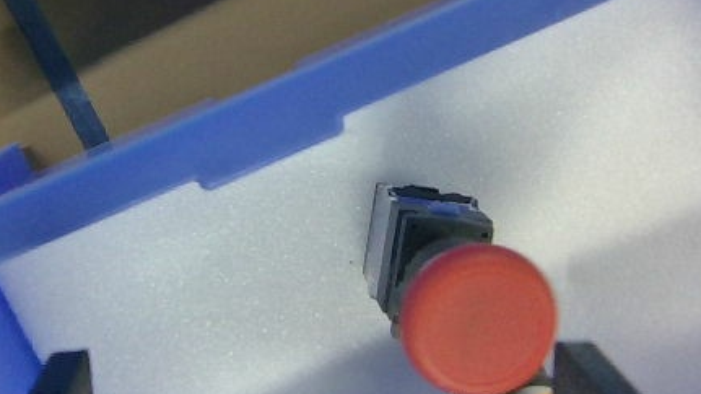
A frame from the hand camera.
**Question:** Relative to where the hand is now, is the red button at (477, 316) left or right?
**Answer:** right

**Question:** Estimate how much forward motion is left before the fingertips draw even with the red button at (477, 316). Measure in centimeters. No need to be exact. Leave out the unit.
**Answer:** 2

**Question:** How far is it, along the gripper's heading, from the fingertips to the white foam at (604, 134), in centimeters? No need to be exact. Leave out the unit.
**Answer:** 11

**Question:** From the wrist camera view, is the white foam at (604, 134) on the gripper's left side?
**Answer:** No

